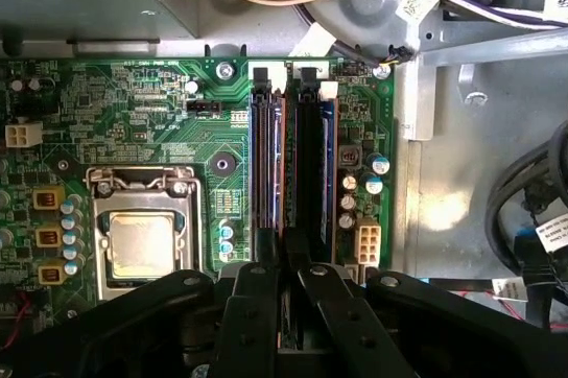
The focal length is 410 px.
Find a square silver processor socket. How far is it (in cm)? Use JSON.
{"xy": [141, 250], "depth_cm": 19.5}
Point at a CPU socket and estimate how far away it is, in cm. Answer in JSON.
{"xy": [146, 206], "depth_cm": 19.2}
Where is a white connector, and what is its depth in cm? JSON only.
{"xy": [21, 135], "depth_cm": 18.1}
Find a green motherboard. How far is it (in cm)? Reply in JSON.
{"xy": [76, 180], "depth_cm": 19.5}
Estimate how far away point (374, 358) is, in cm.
7.2
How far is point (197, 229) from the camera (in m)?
0.195
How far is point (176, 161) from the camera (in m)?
0.194
